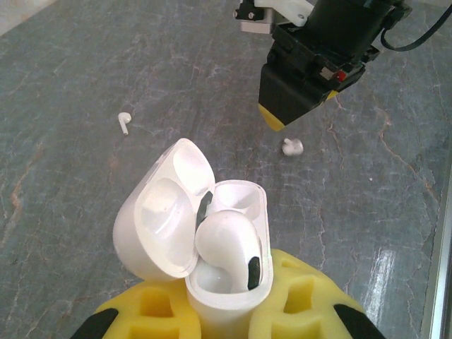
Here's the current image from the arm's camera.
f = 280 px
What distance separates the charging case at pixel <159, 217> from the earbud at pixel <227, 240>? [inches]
0.7 inches
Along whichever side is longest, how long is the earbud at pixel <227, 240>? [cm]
1.9 centimeters
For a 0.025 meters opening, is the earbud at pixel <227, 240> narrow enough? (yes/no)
Yes
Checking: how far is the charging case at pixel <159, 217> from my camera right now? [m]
0.066 meters
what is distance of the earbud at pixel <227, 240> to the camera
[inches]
2.5 inches
